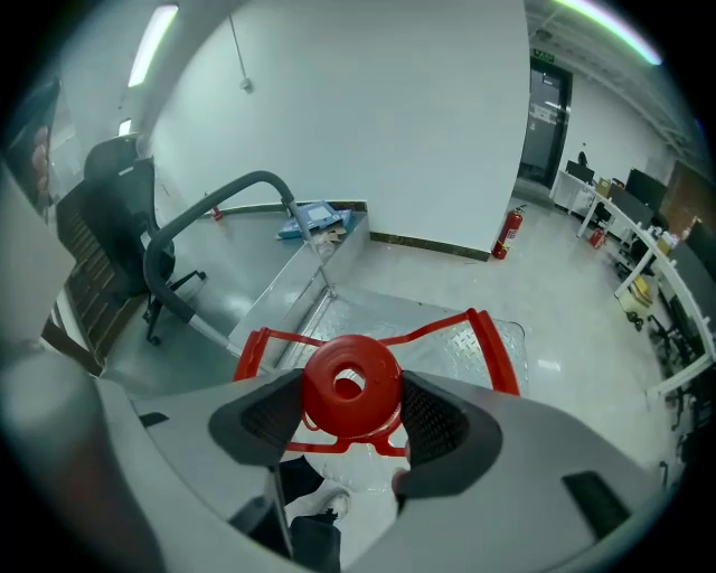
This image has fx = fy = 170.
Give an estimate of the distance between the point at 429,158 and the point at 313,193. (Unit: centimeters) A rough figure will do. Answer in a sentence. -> The distance separating the point at 429,158 and the point at 313,193 is roughly 92 cm.
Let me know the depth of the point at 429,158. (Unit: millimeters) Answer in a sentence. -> The distance between the lens and the point at 429,158 is 822 mm.
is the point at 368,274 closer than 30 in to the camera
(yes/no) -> no
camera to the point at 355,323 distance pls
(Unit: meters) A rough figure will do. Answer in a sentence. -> Relative to the camera, the point at 355,323 sits at a depth of 0.74 m.
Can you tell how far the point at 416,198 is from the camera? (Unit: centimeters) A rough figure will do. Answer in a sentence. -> The point at 416,198 is at a depth of 104 cm.
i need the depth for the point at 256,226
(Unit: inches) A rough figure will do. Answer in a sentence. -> The point at 256,226 has a depth from the camera of 56 in.
